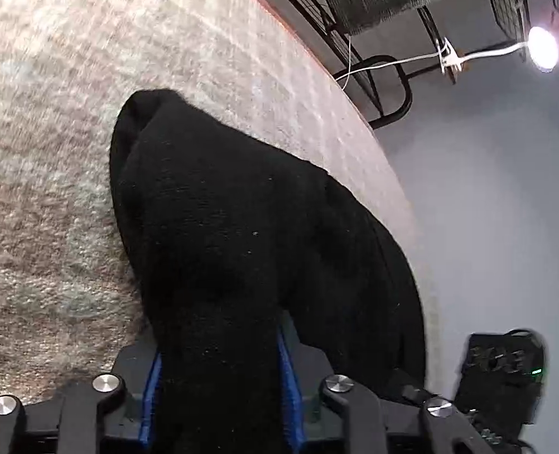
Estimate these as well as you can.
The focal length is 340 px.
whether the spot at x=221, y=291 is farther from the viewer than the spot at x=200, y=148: no
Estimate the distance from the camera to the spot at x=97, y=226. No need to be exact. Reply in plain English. Somewhere near 5 inches.
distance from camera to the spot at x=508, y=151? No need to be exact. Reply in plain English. Approximately 43 inches.
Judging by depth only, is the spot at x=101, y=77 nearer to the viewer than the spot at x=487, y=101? yes
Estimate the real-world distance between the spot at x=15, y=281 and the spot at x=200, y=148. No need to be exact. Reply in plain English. Straight line: 3 inches.
